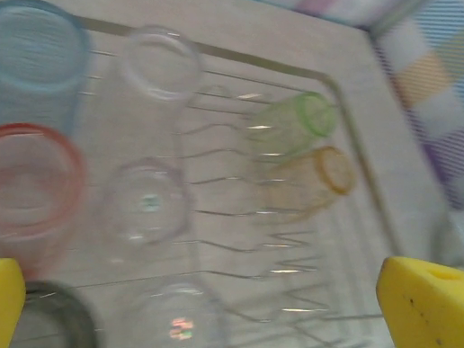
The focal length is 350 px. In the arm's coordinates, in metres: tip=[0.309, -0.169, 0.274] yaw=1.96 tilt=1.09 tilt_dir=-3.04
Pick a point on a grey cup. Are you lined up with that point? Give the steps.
Grey cup: at (49, 328)
Going straight down, the gripper lands at: (48, 337)
Gap right in the picture ≈ 0.000 m
Gap up in the picture ≈ 0.006 m
Picture right, in the arm's axes = (cos(yaw), sin(yaw)) = (cos(1.96), sin(1.96)) = (-0.379, 0.925)
Picture up, in the arm's axes = (-sin(yaw), cos(yaw)) = (-0.925, -0.379)
Move = gap right * picture right + gap up * picture up = 0.000 * (-0.379, 0.925) + 0.006 * (-0.925, -0.379) = (-0.006, -0.002) m
Target = tip + move = (0.309, -0.169) + (-0.006, -0.002) = (0.303, -0.171) m
Distance to move = sqrt((-0.006)^2 + (-0.002)^2) = 0.006 m
Lined up (within 0.02 m)? 0.006 < 0.02, so yes
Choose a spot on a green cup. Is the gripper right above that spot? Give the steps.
Green cup: at (297, 120)
Going straight down, the gripper lands at: (48, 337)
Gap right in the picture ≈ 0.202 m
Gap up in the picture ≈ 0.210 m
Picture right, in the arm's axes = (cos(yaw), sin(yaw)) = (cos(1.96), sin(1.96)) = (-0.379, 0.925)
Picture up, in the arm's axes = (-sin(yaw), cos(yaw)) = (-0.925, -0.379)
Move = gap right * picture right + gap up * picture up = 0.202 * (-0.379, 0.925) + 0.210 * (-0.925, -0.379) = (-0.271, 0.107) m
Target = tip + move = (0.309, -0.169) + (-0.271, 0.107) = (0.038, -0.062) m
Distance to move = sqrt((-0.271)^2 + 0.107^2) = 0.291 m
Lined up (within 0.02 m)? 0.291 >= 0.02, so no
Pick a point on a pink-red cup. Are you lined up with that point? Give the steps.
Pink-red cup: at (21, 179)
Going straight down, the gripper lands at: (48, 337)
Gap right in the picture ≈ -0.048 m
Gap up in the picture ≈ 0.059 m
Picture right, in the arm's axes = (cos(yaw), sin(yaw)) = (cos(1.96), sin(1.96)) = (-0.379, 0.925)
Picture up, in the arm's axes = (-sin(yaw), cos(yaw)) = (-0.925, -0.379)
Move = gap right * picture right + gap up * picture up = -0.048 * (-0.379, 0.925) + 0.059 * (-0.925, -0.379) = (-0.036, -0.067) m
Target = tip + move = (0.309, -0.169) + (-0.036, -0.067) = (0.273, -0.236) m
Distance to move = sqrt((-0.036)^2 + (-0.067)^2) = 0.076 m
Lined up (within 0.02 m)? 0.076 >= 0.02, so no
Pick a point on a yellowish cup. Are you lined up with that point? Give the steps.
Yellowish cup: at (314, 174)
Going straight down, the gripper lands at: (48, 337)
Gap right in the picture ≈ 0.219 m
Gap up in the picture ≈ 0.150 m
Picture right, in the arm's axes = (cos(yaw), sin(yaw)) = (cos(1.96), sin(1.96)) = (-0.379, 0.925)
Picture up, in the arm's axes = (-sin(yaw), cos(yaw)) = (-0.925, -0.379)
Move = gap right * picture right + gap up * picture up = 0.219 * (-0.379, 0.925) + 0.150 * (-0.925, -0.379) = (-0.222, 0.146) m
Target = tip + move = (0.309, -0.169) + (-0.222, 0.146) = (0.087, -0.023) m
Distance to move = sqrt((-0.222)^2 + 0.146^2) = 0.266 m
Lined up (within 0.02 m)? 0.266 >= 0.02, so no
